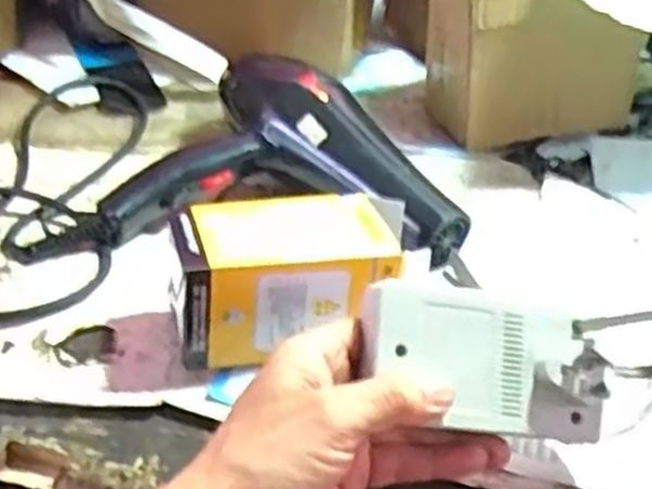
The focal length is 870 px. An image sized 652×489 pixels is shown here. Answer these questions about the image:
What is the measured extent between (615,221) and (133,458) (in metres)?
0.38

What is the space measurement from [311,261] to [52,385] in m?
0.15

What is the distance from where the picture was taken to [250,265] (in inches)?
18.09

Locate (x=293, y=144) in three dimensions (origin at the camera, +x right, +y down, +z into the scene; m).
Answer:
(-0.023, -0.071, 0.610)

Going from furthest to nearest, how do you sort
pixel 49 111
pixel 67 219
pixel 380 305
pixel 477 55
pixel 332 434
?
1. pixel 49 111
2. pixel 477 55
3. pixel 67 219
4. pixel 380 305
5. pixel 332 434

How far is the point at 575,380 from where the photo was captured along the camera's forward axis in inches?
16.14

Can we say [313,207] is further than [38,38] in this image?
No

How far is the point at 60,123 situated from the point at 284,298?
1.124ft

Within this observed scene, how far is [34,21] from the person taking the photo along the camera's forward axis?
858mm

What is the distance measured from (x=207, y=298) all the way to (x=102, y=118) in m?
0.33

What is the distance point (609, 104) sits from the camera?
0.71 metres

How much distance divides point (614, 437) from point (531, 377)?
85 millimetres

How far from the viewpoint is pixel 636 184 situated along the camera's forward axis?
0.67 metres

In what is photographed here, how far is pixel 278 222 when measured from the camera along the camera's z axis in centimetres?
49.9

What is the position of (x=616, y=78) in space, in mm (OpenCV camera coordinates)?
(227, -131, 691)

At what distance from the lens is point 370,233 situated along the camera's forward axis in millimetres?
496

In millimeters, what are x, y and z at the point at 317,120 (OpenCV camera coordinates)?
(-7, -87, 605)

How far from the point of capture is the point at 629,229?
620 millimetres

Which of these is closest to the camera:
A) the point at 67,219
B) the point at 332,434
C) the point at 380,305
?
the point at 332,434

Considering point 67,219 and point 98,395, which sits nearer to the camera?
point 98,395

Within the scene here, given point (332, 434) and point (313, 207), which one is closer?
point (332, 434)

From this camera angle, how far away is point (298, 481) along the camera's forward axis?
35.4 centimetres

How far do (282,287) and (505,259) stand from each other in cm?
18.2
